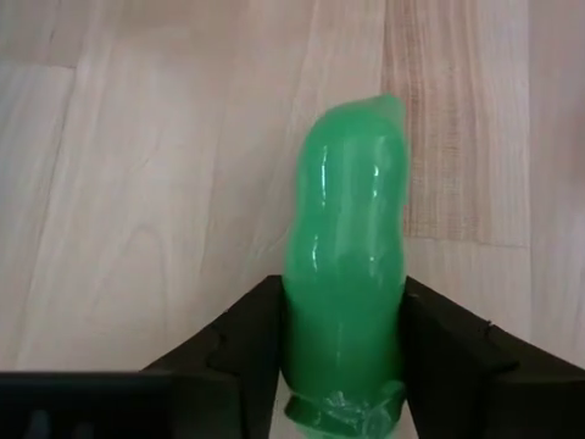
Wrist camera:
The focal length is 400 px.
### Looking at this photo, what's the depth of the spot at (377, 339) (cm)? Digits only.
8.1

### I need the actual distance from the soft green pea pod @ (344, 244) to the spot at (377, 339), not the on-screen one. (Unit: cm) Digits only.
2.1

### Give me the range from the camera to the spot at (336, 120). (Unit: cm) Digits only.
8.8

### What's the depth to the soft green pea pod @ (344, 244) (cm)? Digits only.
8.2

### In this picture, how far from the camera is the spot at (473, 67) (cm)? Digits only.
11.6

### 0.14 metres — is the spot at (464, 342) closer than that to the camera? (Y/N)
Y

